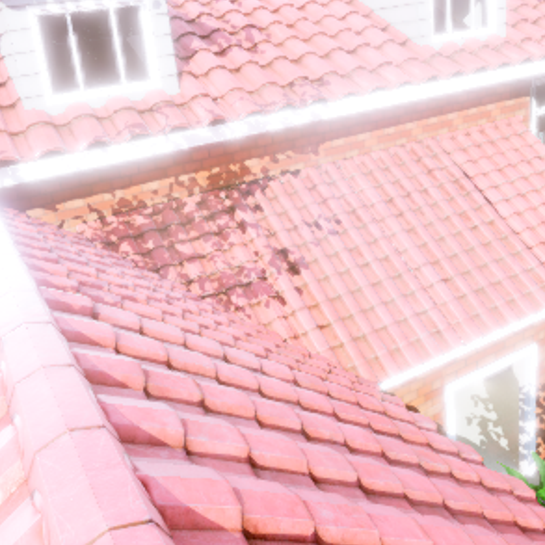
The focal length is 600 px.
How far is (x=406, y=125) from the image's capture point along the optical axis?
31.1 feet

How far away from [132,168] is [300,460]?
17.0ft

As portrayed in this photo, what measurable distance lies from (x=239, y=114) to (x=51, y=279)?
12.3 feet

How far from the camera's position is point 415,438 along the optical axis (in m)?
5.33

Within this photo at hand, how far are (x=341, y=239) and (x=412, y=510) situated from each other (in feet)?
16.7

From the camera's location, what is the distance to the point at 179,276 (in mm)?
7270

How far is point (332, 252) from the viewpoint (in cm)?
810

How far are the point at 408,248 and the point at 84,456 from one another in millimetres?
6796

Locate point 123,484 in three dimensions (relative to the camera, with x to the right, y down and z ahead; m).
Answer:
(-0.50, 0.69, 2.04)

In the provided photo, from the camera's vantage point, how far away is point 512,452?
10367 millimetres

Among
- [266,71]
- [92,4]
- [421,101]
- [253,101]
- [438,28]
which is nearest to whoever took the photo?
[92,4]

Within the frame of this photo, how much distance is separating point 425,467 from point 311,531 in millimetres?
2298

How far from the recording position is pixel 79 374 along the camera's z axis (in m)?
2.77

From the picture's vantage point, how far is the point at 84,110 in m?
6.66

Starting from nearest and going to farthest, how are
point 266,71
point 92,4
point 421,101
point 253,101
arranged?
point 92,4 < point 253,101 < point 266,71 < point 421,101

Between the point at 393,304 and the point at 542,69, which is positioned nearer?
the point at 393,304

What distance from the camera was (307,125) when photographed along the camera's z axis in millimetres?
8536

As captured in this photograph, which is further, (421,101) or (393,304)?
(421,101)

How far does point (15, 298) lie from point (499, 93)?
30.5ft

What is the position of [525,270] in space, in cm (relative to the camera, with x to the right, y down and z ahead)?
(352, -8, 868)

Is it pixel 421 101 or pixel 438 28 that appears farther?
pixel 438 28

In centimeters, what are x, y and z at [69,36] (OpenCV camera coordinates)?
(-245, -286, 674)

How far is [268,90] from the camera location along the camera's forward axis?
763cm
